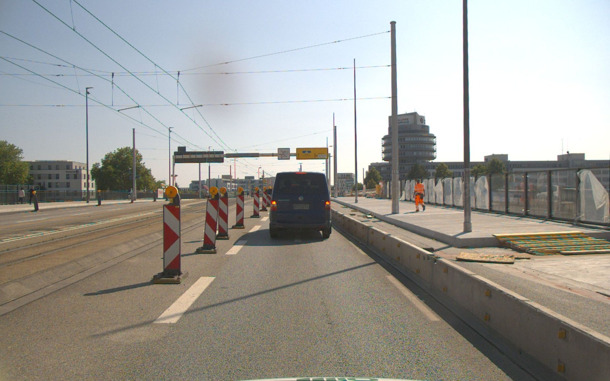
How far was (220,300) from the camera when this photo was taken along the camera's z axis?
23.2ft

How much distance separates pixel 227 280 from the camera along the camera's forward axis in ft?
27.8

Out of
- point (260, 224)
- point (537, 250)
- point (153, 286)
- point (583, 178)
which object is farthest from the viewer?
point (260, 224)

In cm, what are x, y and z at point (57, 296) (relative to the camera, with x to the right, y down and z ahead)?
(-351, 144, 714)

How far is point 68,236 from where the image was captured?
14.5 metres

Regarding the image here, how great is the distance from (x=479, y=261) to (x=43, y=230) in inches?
547

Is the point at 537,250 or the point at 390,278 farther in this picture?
the point at 537,250

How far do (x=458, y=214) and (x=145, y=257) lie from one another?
16.5 m

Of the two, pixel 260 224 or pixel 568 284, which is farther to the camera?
pixel 260 224

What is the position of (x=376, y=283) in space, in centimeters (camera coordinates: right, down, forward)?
(108, 147, 828)

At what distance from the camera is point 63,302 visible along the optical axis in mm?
6776

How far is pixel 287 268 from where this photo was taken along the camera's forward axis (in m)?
9.82

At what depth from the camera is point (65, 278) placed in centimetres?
830

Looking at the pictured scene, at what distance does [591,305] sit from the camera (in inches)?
271

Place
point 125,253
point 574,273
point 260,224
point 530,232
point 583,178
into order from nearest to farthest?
1. point 574,273
2. point 125,253
3. point 530,232
4. point 583,178
5. point 260,224

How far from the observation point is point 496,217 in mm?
20891

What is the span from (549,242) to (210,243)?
28.8ft

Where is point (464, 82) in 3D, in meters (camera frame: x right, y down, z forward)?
(4.81, -3.11, 15.97)

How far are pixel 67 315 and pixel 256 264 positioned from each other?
4.42 meters

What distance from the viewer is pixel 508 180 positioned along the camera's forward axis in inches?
937

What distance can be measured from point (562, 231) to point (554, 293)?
778 cm

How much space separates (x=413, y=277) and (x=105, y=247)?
276 inches

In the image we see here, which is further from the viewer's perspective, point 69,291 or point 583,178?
point 583,178
